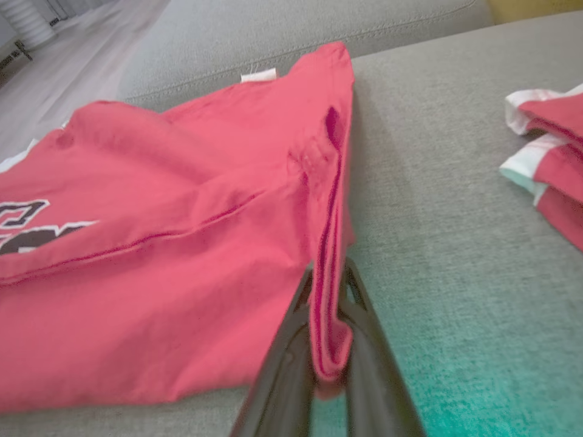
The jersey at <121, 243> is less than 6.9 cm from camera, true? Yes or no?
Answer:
no
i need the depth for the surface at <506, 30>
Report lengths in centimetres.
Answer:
The surface at <506, 30> sits 23.5 cm from the camera.
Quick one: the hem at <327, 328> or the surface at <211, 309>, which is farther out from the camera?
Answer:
Looking at the surface at <211, 309> and the hem at <327, 328>, the one further back is the surface at <211, 309>.
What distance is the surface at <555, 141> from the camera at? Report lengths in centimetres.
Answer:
The surface at <555, 141> has a depth from the camera of 10.5 cm.
